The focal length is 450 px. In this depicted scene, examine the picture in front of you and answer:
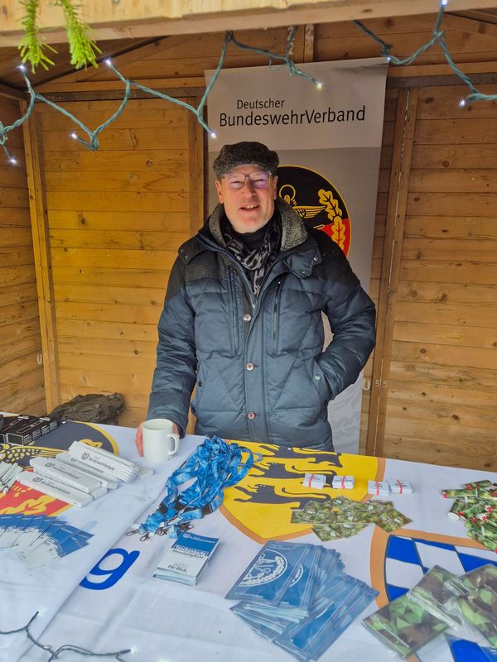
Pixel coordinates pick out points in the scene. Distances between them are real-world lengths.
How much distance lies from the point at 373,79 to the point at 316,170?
0.48m

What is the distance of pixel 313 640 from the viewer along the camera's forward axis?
1.98ft

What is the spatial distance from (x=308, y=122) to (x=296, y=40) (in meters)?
0.41

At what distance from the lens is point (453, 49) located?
2.17 meters

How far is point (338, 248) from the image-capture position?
1530 mm

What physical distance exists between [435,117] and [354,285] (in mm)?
1334

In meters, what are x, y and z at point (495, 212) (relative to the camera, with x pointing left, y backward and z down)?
(-1.26, -2.29, -0.60)

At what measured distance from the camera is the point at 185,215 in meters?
2.65

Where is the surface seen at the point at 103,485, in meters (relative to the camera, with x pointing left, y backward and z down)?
(0.31, -0.95, 0.33)

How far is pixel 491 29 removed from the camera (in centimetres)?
208

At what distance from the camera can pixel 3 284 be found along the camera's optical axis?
9.00 ft

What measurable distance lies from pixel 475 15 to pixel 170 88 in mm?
1540

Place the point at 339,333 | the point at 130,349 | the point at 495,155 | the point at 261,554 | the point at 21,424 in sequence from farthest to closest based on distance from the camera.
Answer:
1. the point at 130,349
2. the point at 495,155
3. the point at 339,333
4. the point at 21,424
5. the point at 261,554

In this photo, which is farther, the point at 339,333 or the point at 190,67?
the point at 190,67

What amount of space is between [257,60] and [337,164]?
68 cm

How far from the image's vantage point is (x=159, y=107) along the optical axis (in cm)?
257

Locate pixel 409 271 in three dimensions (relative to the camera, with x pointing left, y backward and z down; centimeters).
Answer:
(-88, -245, -33)

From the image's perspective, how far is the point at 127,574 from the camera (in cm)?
73

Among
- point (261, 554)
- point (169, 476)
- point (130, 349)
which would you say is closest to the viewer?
point (261, 554)

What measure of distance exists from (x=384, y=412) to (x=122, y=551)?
2.11 m

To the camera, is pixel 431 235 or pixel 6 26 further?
pixel 431 235

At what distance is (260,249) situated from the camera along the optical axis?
145 centimetres

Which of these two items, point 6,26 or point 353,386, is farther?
point 353,386
